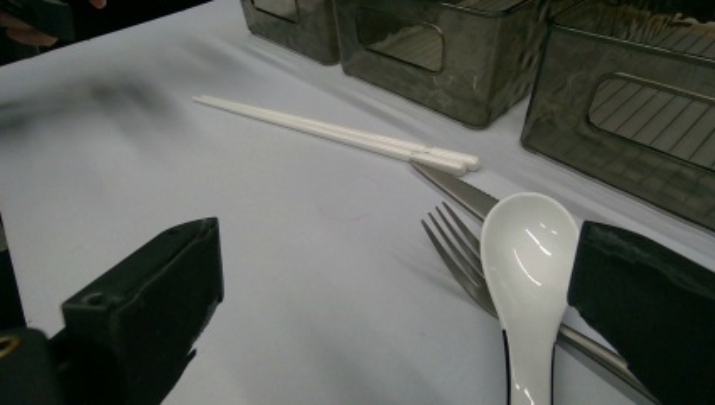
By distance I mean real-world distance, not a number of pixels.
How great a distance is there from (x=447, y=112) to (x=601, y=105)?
104 mm

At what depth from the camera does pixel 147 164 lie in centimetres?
26.7

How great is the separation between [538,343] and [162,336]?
127 millimetres

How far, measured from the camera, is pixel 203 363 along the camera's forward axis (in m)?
0.160

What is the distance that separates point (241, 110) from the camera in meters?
0.299

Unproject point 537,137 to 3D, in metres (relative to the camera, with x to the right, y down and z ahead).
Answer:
(0.109, -0.040, 0.219)

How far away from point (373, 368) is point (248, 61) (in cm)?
32.2

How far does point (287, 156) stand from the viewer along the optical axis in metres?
0.253

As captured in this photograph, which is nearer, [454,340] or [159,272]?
[159,272]

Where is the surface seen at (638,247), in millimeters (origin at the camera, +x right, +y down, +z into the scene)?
(57, 9, 74)

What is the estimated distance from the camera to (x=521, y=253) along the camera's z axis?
160 mm

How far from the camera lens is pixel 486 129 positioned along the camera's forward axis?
0.804 ft

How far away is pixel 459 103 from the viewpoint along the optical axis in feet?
0.803

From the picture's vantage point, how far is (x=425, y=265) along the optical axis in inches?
7.06

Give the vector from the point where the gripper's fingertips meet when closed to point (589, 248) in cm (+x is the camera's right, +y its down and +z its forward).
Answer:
(4.3, 0.2, -3.1)

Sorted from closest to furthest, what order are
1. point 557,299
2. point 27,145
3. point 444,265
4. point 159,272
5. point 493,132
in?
1. point 159,272
2. point 557,299
3. point 444,265
4. point 493,132
5. point 27,145

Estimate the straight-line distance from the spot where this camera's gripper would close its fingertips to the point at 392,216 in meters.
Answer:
0.092

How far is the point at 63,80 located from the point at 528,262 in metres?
0.482

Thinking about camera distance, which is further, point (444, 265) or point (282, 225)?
point (282, 225)

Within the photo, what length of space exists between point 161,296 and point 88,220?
0.219 meters

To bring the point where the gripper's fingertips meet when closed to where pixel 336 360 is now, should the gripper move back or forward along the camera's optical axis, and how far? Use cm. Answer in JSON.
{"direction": "forward", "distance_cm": 4.2}

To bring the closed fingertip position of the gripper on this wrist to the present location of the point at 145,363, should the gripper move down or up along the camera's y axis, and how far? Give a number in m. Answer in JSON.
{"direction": "down", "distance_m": 0.018}

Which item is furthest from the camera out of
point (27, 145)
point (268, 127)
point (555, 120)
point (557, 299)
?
point (27, 145)

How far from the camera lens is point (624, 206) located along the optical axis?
188 mm

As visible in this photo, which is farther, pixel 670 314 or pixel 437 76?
pixel 437 76

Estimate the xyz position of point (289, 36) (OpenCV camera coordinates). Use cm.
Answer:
(-6.6, -16.5, 36.0)
